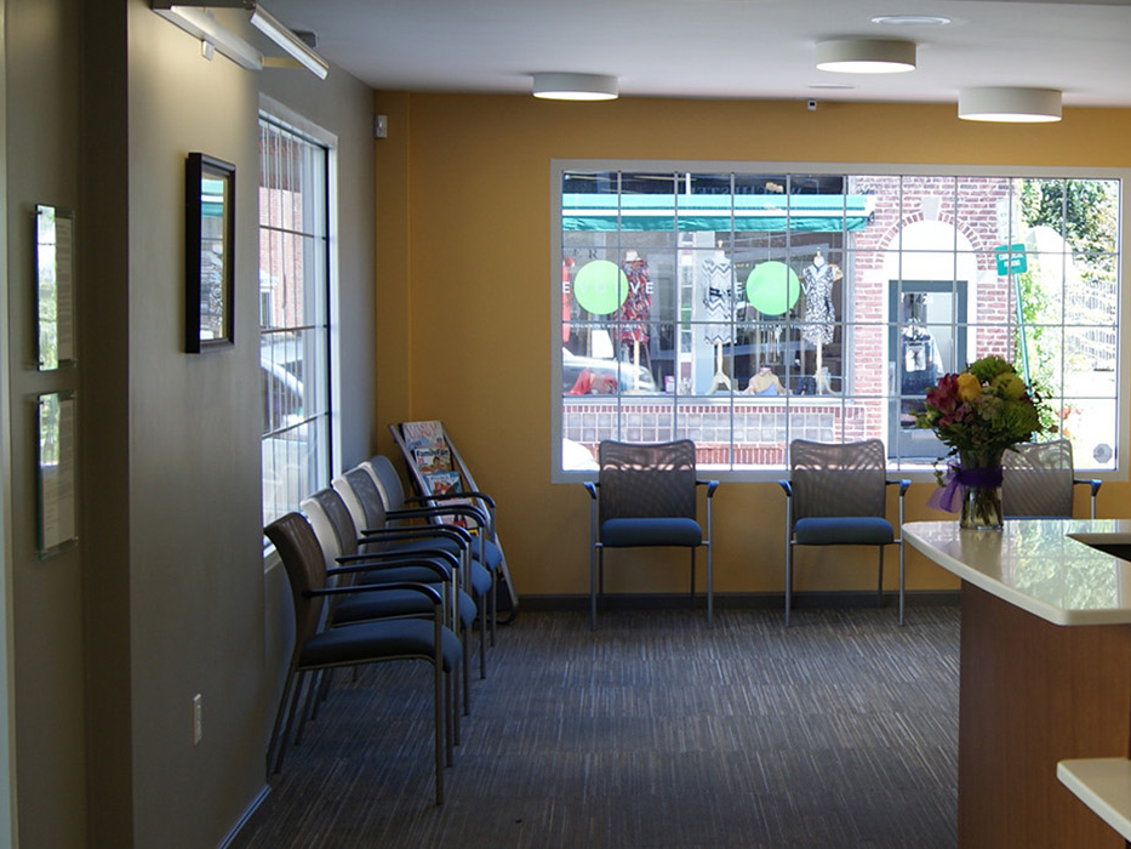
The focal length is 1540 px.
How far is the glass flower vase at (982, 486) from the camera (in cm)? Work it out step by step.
Endpoints: (982, 452), (982, 530)
Physical size: about 19.3 cm
Size in pixels = 530 - 452 = 78 px
Depth = focal length * physical size / size in pixels = 1540 * 19.3 / 78 = 381.1 cm
